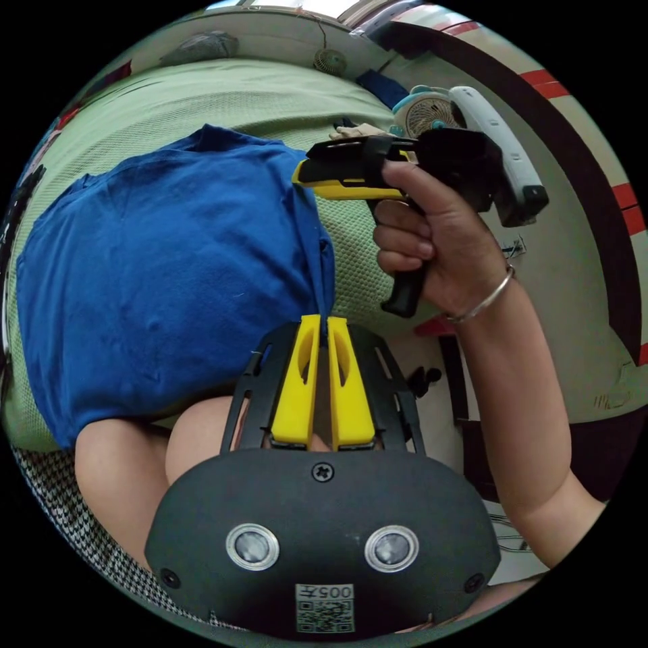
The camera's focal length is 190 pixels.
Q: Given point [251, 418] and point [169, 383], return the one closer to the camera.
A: point [251, 418]
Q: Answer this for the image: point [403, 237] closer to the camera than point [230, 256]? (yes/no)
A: yes
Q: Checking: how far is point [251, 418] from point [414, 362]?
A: 1187 mm
